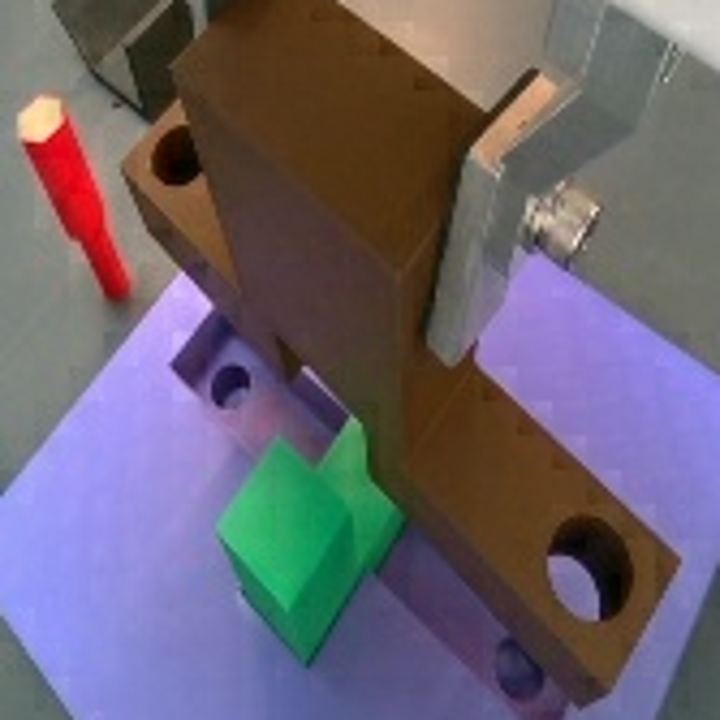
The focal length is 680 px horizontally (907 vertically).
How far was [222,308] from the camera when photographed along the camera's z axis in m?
0.244

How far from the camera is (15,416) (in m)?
0.342

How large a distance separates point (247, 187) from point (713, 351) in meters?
0.279

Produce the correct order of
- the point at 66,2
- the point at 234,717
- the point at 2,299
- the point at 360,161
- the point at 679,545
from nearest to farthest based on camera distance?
the point at 360,161
the point at 234,717
the point at 679,545
the point at 2,299
the point at 66,2

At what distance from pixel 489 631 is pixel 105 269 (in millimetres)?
234

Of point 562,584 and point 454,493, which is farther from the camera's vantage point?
point 562,584

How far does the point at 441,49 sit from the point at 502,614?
314 millimetres

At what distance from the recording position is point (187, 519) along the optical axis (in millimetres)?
262

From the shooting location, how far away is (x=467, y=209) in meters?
0.122

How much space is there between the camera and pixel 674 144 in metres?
0.399

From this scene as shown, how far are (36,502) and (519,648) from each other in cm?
19.7

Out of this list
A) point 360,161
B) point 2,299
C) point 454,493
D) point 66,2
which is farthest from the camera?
point 66,2

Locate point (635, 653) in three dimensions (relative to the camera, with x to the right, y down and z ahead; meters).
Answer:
(0.094, 0.076, 0.243)

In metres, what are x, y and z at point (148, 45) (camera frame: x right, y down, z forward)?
(-0.126, -0.141, 0.389)

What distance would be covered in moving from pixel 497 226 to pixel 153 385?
0.201 meters

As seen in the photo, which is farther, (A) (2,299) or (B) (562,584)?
(A) (2,299)

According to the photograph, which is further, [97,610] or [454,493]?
[97,610]

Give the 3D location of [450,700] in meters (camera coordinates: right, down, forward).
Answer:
(0.030, 0.087, 0.236)

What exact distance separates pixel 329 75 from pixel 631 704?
0.619 ft

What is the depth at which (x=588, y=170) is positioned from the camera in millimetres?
394

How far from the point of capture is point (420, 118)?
0.451 feet

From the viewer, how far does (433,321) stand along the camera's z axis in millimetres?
146

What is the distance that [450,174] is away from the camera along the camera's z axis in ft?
0.434
